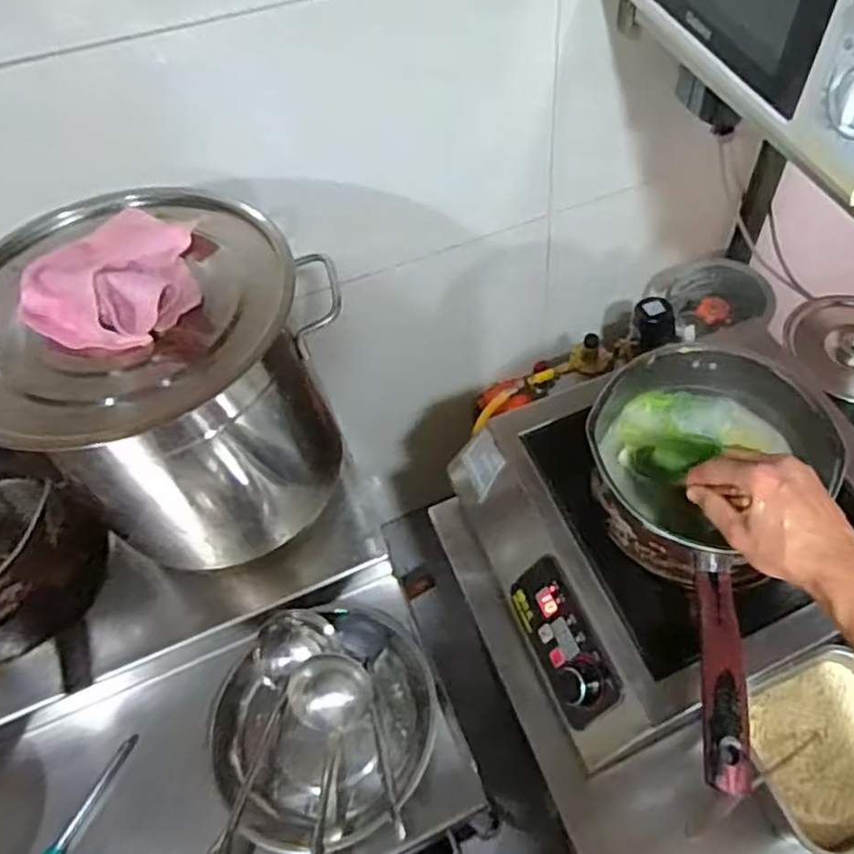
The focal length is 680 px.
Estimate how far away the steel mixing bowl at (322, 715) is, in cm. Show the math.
Opposite edges: (327, 605), (325, 853)
Physical span ≈ 27.8 cm
Span in the image = √((327 - 325)² + (853 - 605)²) = 248 px
Distance from the camera = focal length · physical span / span in the image = 680 · 27.8 / 248 = 76.2 cm
